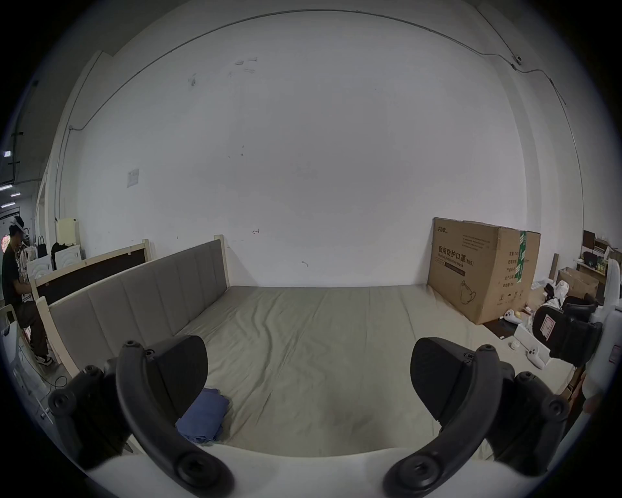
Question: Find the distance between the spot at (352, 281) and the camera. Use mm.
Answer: Around 1241 mm

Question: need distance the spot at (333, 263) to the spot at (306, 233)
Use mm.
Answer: Around 264 mm

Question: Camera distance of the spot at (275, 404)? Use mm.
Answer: Around 392 mm

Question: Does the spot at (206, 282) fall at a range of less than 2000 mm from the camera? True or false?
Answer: True

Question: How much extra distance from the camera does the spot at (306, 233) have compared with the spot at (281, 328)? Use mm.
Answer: Around 418 mm

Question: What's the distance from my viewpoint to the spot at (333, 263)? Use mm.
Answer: Around 1221 mm

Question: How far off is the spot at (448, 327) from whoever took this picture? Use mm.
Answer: Around 660 mm

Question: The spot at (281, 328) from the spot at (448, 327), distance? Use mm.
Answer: Around 790 mm

